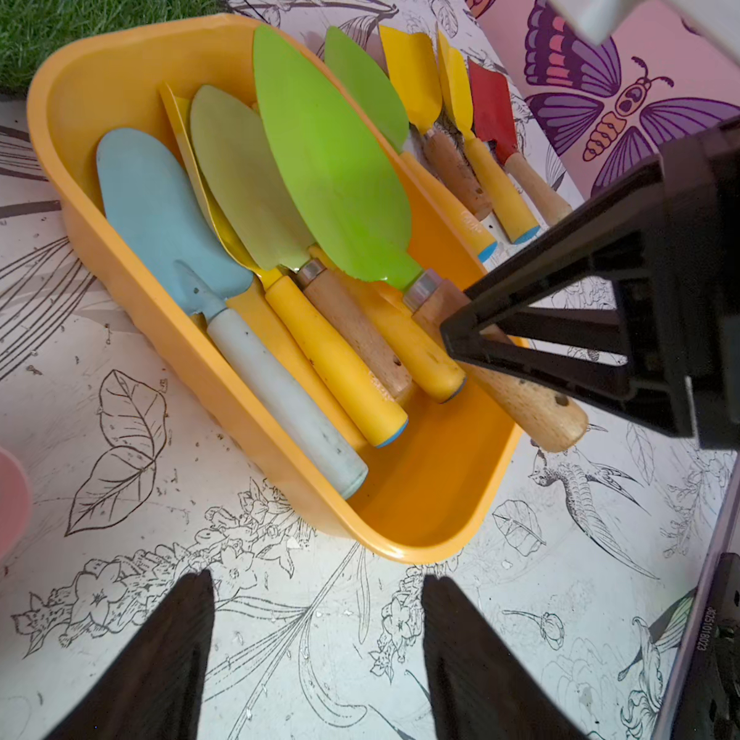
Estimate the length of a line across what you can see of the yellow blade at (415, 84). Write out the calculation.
Physical size ≈ 9.0 cm
Endpoints: (404, 33), (426, 132)
Size in the image = √((426 − 404)² + (132 − 33)²) = 101 px
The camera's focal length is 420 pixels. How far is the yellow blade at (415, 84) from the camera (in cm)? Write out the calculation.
Distance = focal length × physical size / size in the image = 420 × 9.0 / 101 = 37.4 cm
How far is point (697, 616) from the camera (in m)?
0.338
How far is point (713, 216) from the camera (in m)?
0.091
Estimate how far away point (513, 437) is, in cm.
20.1
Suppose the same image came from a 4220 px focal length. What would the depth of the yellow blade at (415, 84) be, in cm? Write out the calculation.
Distance = focal length × physical size / size in the image = 4220 × 9.0 / 101 = 376.0 cm
